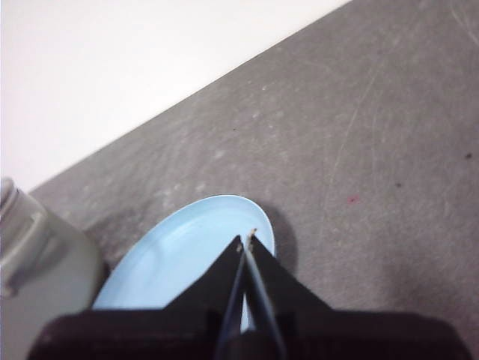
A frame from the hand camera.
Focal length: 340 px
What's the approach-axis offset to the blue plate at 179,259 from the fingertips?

184 millimetres

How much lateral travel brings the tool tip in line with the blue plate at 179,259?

left: 69 millimetres

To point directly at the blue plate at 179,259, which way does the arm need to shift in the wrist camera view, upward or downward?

down

